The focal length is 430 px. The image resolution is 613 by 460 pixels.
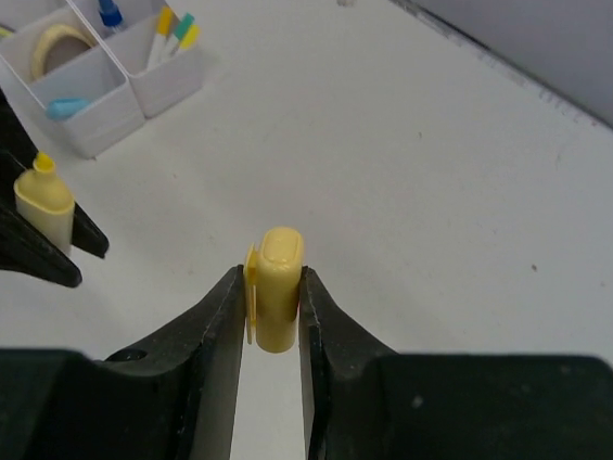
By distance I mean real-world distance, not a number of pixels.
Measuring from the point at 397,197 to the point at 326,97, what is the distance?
0.173m

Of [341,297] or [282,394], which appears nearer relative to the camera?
[282,394]

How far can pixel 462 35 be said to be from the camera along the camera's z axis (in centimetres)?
64.6

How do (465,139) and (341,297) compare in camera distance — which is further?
(465,139)

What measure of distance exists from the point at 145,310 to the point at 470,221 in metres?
0.372

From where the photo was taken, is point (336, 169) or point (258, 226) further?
point (336, 169)

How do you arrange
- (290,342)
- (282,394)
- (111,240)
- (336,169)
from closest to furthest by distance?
(290,342) < (282,394) < (111,240) < (336,169)

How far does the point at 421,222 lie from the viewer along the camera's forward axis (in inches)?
19.37

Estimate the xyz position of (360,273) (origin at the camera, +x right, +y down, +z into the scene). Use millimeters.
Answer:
(58, 47, 462)

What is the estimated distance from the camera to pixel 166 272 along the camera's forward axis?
1.488 feet

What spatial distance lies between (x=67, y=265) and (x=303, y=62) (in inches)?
19.07

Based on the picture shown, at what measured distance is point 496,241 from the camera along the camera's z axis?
486 millimetres

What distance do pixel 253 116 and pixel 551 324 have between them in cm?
41.9

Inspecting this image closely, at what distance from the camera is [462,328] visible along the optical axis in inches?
17.38

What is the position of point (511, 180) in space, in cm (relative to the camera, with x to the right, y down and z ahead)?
(24.9, -6.0, 52.2)

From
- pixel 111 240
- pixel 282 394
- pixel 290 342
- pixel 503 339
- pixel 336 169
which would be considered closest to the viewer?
pixel 290 342

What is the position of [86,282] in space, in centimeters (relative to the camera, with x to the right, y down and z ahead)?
(-23.6, 5.6, 44.5)

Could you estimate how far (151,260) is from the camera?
1.506 ft

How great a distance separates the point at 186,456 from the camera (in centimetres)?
6.4

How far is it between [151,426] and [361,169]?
48.7 centimetres

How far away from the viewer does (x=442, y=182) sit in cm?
51.7

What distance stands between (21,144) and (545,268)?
1.616 ft

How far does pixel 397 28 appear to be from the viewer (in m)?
0.630
